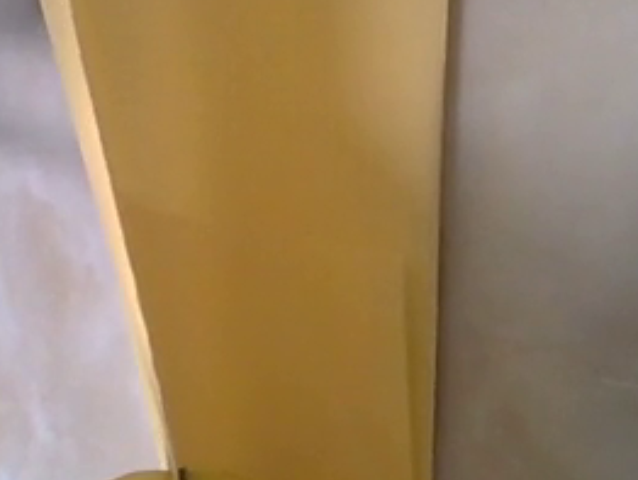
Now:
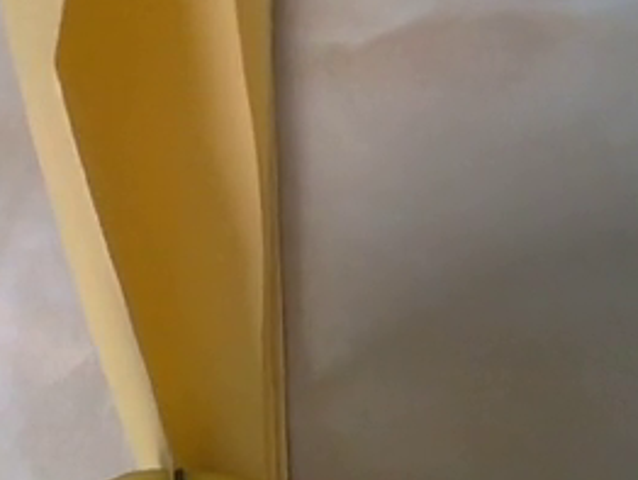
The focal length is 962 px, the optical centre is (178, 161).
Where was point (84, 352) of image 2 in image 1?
out of view
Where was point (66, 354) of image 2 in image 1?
out of view
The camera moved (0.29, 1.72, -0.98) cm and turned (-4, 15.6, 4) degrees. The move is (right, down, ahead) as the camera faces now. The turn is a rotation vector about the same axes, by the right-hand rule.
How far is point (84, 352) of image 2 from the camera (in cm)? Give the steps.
In image 1: out of view, so can't triangulate
Depth ≈ 10.7 cm
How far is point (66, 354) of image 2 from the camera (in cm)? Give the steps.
In image 1: out of view, so can't triangulate
Depth ≈ 10.9 cm
